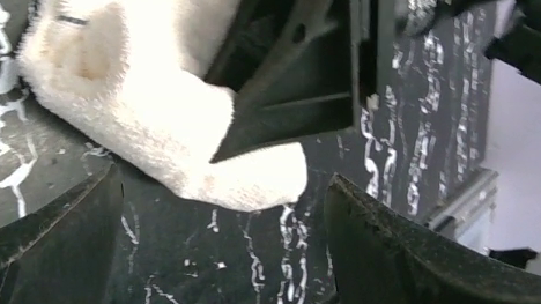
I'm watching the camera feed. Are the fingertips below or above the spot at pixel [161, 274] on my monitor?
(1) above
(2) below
(1) above
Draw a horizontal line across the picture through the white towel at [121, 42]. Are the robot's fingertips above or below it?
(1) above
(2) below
(2) below
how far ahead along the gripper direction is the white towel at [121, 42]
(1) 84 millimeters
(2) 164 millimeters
(1) 84 millimeters
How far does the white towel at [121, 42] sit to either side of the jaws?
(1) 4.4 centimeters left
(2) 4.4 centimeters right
(1) 4.4 centimeters left
